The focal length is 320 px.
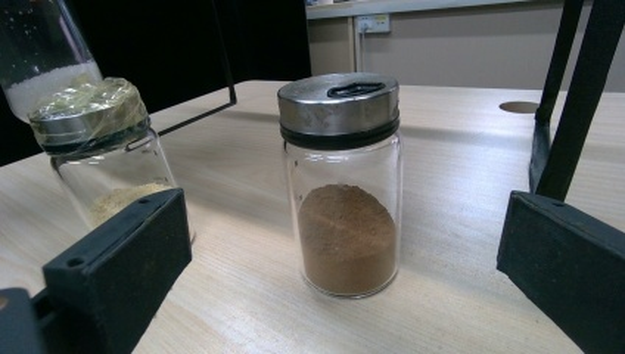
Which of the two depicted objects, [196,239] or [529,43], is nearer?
[196,239]

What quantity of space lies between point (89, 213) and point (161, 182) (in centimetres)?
4.3

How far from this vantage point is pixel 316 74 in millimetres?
1998

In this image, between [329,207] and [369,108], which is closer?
[369,108]

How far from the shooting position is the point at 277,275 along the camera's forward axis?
195 mm

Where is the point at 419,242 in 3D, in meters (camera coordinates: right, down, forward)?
(0.069, 0.042, 0.206)

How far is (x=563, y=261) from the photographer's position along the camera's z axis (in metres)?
0.064

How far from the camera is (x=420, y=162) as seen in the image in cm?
29.9

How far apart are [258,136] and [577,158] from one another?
1.061 feet

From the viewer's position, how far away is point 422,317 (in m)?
0.158

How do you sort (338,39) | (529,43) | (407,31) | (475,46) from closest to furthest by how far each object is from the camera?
(529,43), (475,46), (407,31), (338,39)

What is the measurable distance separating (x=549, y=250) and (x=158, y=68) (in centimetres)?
130.8

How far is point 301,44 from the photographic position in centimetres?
150.2

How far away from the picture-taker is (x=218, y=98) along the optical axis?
61.6 centimetres

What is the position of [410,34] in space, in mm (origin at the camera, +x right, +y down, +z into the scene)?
(486, -703, 1576)

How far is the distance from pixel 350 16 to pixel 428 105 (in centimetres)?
145.7

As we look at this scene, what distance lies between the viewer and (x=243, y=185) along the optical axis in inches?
11.77
